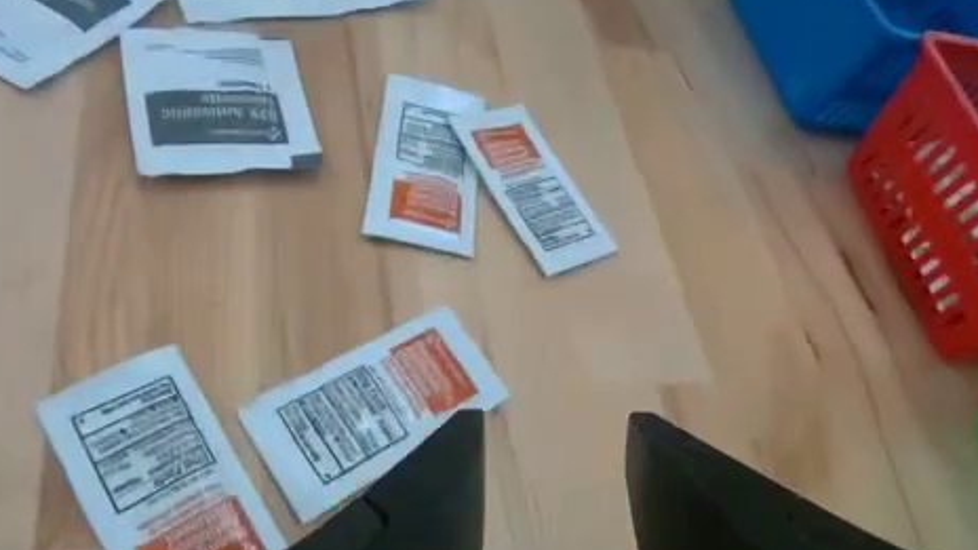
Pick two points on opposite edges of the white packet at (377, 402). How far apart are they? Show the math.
Real span ≈ 6.1 cm
Endpoints: (270, 467), (475, 345)
Apparent span = √((475 − 270)² + (467 − 345)²) = 239 px
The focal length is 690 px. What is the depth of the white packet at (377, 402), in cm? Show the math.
Distance = focal length × real span ÷ apparent span = 690 × 6.1 ÷ 239 = 17.6 cm
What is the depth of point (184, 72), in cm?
20.0
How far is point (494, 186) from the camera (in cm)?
21.9
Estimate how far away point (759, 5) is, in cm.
29.9
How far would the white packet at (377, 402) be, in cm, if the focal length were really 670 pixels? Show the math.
Distance = focal length × real span ÷ apparent span = 670 × 6.1 ÷ 239 = 17.1 cm
